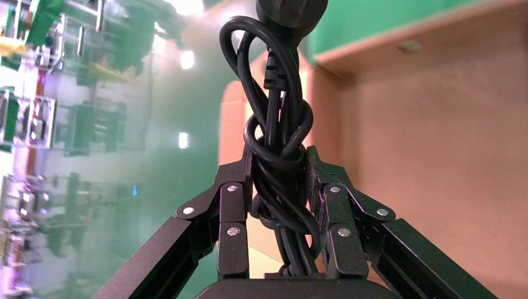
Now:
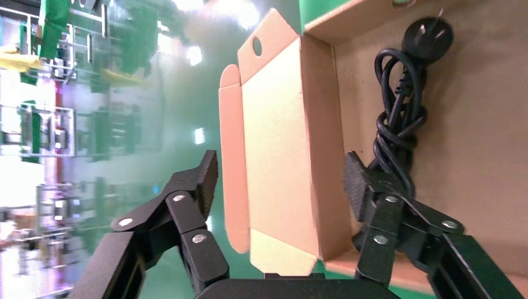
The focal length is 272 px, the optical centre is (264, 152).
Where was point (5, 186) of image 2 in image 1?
out of view
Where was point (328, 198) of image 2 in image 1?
hidden
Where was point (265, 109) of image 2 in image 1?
hidden
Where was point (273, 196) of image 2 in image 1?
hidden
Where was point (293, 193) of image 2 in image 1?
hidden
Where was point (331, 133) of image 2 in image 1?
[333, 161]
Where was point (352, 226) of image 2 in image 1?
hidden
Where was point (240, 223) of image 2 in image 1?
hidden
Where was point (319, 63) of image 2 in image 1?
[326, 94]
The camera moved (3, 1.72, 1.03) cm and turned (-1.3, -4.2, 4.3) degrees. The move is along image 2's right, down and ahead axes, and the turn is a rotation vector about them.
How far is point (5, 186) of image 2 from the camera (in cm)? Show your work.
In image 1: out of view, so can't triangulate
Depth by eye: about 382.4 cm
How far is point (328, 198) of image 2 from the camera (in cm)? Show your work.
In image 1: hidden, so can't triangulate
Depth by eye: about 29.5 cm
